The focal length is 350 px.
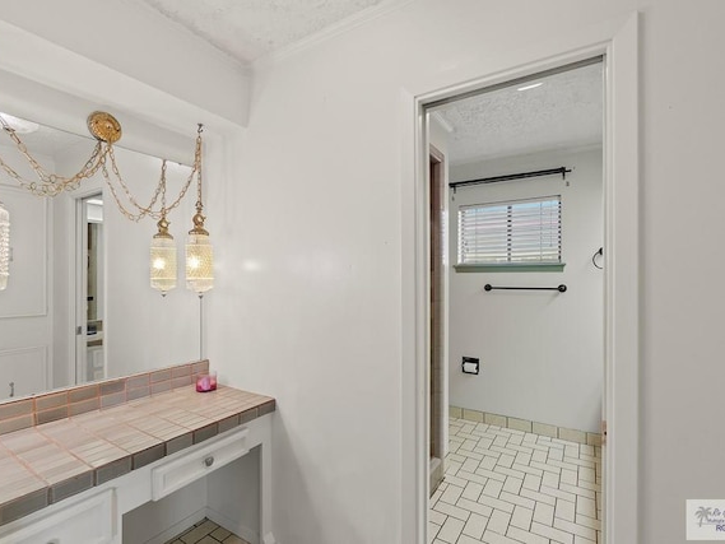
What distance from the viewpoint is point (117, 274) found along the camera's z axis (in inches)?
66.4

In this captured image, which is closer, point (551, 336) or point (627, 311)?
point (627, 311)

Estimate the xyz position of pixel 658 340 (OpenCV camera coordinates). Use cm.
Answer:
(79, 18, 90)

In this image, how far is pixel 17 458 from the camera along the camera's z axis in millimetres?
1124

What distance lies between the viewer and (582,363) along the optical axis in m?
2.51

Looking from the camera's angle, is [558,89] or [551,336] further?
[551,336]

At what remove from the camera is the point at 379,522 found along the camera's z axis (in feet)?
4.37

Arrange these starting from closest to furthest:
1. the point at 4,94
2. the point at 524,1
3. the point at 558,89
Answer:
1. the point at 524,1
2. the point at 4,94
3. the point at 558,89

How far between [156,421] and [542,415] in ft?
8.64

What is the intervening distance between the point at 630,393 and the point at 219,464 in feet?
4.85

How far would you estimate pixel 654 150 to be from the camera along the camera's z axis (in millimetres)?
899

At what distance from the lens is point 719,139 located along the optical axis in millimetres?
833

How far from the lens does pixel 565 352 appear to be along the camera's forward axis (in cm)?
259

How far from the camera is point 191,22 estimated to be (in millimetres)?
1415

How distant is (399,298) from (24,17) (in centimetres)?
147

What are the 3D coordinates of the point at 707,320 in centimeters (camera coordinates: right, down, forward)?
(88, 12, 85)

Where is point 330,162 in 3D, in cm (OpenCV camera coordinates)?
(-13, -46, 147)

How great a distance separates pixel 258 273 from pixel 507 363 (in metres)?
2.18

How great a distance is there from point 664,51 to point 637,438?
1.03m

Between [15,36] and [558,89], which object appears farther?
[558,89]

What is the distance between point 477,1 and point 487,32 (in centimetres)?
12

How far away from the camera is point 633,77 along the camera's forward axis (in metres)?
0.91

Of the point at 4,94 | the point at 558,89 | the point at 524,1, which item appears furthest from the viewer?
the point at 558,89
